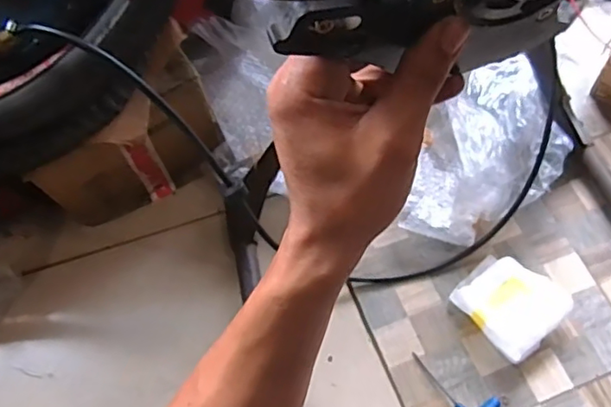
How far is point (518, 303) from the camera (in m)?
0.915
